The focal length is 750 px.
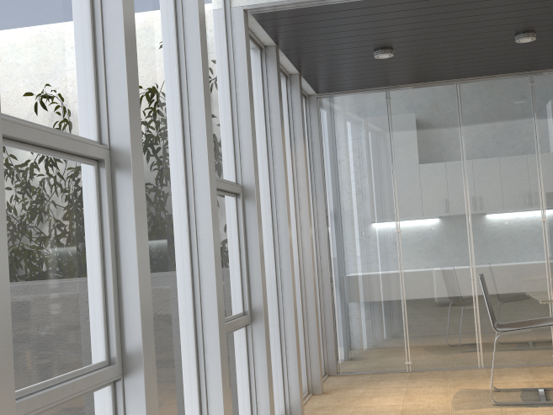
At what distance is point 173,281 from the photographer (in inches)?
131

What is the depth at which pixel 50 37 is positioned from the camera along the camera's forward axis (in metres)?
2.43

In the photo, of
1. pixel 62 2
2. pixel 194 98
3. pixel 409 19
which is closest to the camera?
pixel 62 2

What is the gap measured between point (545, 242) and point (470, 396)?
5.98 feet

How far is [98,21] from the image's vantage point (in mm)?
2738

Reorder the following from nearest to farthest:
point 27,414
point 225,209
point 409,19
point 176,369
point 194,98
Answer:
point 27,414, point 176,369, point 194,98, point 225,209, point 409,19

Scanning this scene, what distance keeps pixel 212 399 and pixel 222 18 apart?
88.9 inches

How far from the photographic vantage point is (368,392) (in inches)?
240

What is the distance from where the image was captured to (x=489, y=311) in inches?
208

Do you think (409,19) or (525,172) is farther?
(525,172)

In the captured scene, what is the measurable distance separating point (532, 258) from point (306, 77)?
2.63 meters

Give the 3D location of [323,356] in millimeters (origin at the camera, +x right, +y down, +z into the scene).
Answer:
(449, 1417, 7073)

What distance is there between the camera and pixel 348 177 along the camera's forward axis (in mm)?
7144

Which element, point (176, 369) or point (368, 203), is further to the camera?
point (368, 203)

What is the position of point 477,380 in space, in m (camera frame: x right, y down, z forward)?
(1.71, 1.47, 6.25)

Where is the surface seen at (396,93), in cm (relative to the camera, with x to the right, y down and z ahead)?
(114, -109, 705)

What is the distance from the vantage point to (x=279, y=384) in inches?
204

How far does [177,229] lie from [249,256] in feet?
3.57

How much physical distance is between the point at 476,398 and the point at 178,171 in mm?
3223

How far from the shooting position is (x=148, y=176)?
315 cm

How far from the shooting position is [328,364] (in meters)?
7.08

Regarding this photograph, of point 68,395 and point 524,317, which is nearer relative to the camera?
point 68,395

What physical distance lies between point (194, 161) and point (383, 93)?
3.84 metres
